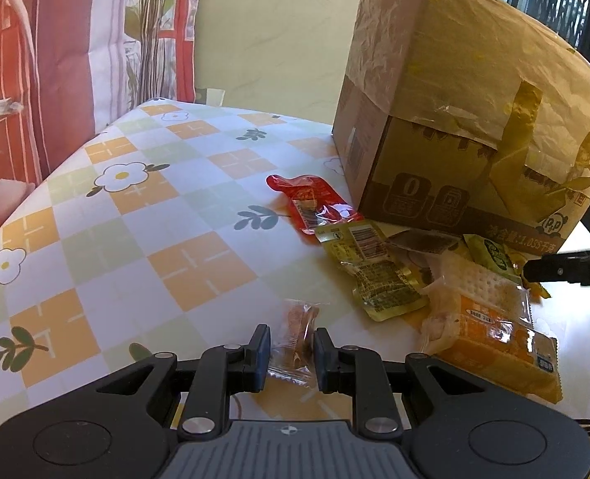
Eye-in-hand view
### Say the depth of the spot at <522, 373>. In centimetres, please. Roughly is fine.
14

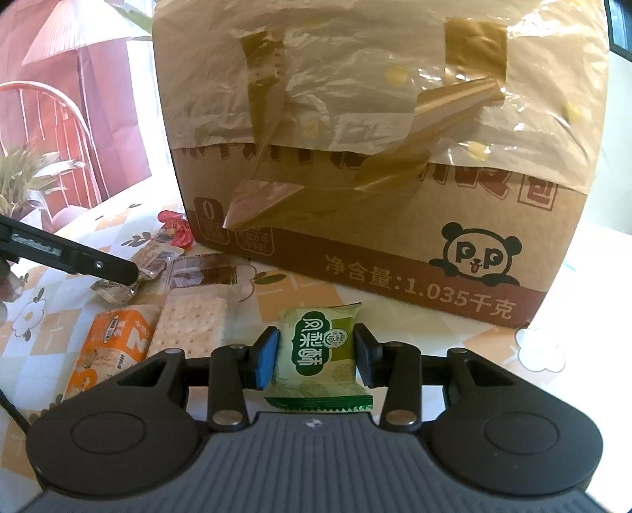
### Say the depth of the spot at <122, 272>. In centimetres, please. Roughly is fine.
18

